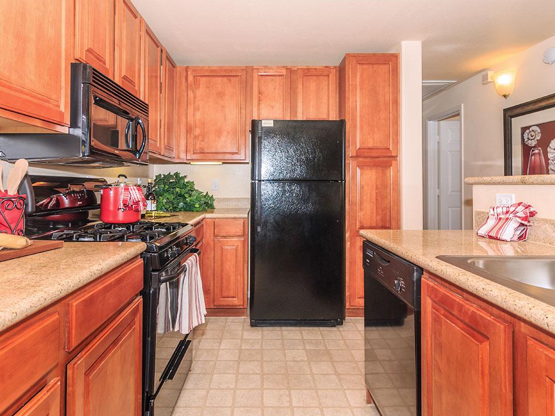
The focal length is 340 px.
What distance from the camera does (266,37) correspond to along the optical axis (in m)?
2.72

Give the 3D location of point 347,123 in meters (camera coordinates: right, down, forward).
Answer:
(0.61, -0.73, 2.90)

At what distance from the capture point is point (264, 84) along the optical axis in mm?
3190

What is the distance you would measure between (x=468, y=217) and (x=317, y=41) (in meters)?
2.53

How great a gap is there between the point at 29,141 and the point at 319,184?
186cm

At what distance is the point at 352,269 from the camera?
291cm

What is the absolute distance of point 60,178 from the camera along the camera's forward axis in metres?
1.88

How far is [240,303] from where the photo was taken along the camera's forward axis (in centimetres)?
295

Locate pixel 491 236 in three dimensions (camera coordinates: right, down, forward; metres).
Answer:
(0.98, 0.13, 1.48)

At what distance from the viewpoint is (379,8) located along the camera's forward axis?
229cm

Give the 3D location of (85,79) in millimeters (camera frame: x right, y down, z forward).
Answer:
(-808, -544, 1490)

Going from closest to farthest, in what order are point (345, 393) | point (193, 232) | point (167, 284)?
point (167, 284), point (345, 393), point (193, 232)

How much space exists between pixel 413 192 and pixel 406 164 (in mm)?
241

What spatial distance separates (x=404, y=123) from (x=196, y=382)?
2491 mm

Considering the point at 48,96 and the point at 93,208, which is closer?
the point at 48,96

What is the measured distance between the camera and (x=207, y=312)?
9.72 ft

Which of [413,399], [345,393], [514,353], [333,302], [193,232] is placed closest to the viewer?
[514,353]

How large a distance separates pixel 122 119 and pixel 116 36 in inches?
18.5

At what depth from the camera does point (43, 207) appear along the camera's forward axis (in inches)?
66.6

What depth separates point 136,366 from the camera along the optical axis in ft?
4.26

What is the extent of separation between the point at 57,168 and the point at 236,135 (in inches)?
61.6

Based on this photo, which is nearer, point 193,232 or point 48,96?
point 48,96

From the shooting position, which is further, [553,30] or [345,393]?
[553,30]
